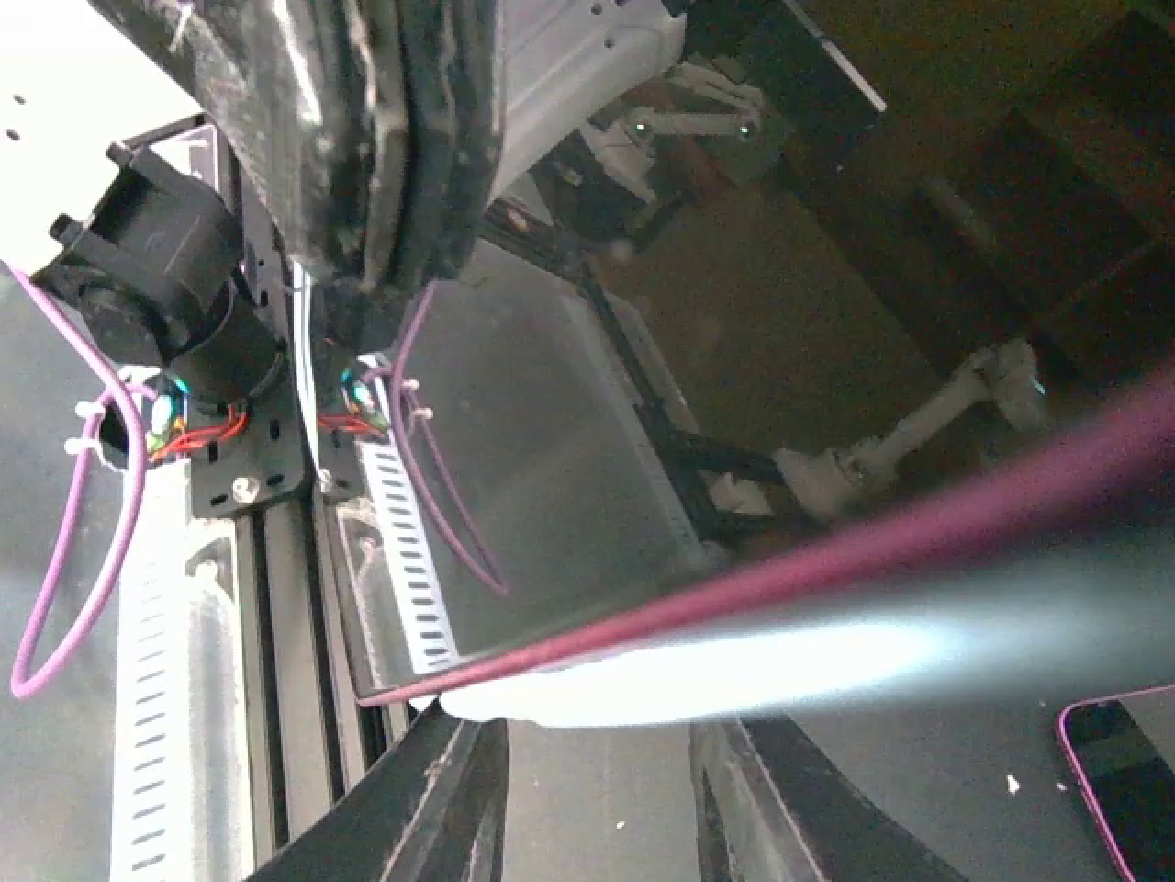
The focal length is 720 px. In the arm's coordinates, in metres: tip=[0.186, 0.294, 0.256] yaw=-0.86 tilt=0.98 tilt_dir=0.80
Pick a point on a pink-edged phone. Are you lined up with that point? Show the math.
Pink-edged phone: at (1120, 735)
Where the gripper would land if lowered vertically: (675, 805)
Error right in the image: about 0.180 m
Error up in the image: about 0.023 m
Image right, in the arm's axes = (cos(yaw), sin(yaw)) = (cos(-0.86), sin(-0.86)) = (0.652, -0.758)
Image up, in the arm's axes = (-sin(yaw), cos(yaw)) = (0.758, 0.652)
Move = error right * image right + error up * image up = 0.180 * (0.652, -0.758) + 0.023 * (0.758, 0.652) = (0.135, -0.121) m
Target = tip + move = (0.186, 0.294) + (0.135, -0.121) = (0.321, 0.173) m
Distance to move = sqrt(0.135^2 + (-0.121)^2) = 0.181 m
Lined up (within 0.02 m)? 0.181 >= 0.02, so no
